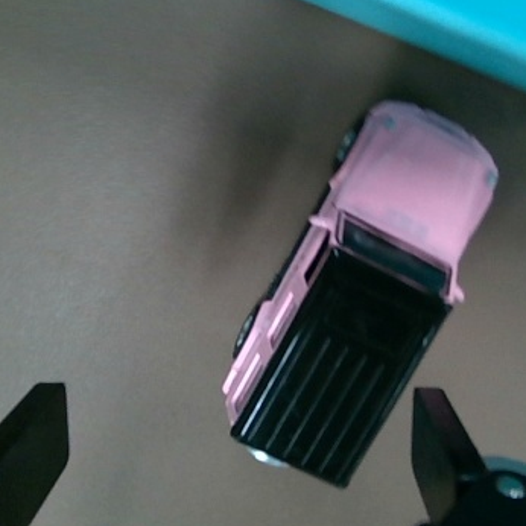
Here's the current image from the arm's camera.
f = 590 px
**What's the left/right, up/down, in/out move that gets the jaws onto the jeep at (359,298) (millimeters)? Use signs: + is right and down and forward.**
(35, -22, 21)

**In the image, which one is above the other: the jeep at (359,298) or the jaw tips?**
the jeep at (359,298)

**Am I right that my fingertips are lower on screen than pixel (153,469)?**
no

